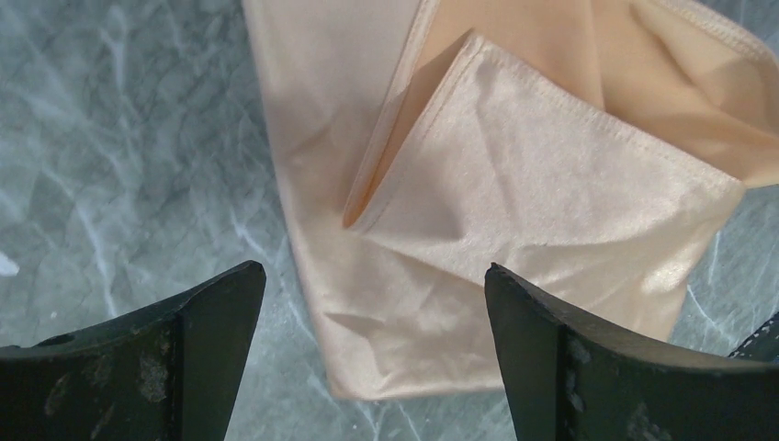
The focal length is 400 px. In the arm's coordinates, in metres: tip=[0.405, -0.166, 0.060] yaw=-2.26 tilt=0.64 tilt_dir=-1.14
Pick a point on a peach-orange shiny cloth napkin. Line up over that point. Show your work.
Peach-orange shiny cloth napkin: at (534, 135)
Where the gripper would land: (347, 232)
Offset right in the image ≈ 0.082 m
Offset up in the image ≈ 0.045 m
Image right, in the arm's axes = (cos(yaw), sin(yaw)) = (cos(-2.26), sin(-2.26)) = (-0.636, -0.772)
Image up, in the arm's axes = (-sin(yaw), cos(yaw)) = (0.772, -0.636)
Move = offset right × image right + offset up × image up = 0.082 × (-0.636, -0.772) + 0.045 × (0.772, -0.636) = (-0.017, -0.092) m
Target = tip + move = (0.405, -0.166) + (-0.017, -0.092) = (0.388, -0.258) m
Distance to move = √((-0.017)² + (-0.092)²) = 0.094 m
Lined up before the move (within 0.02 m)? 0.094 ≥ 0.02, so no
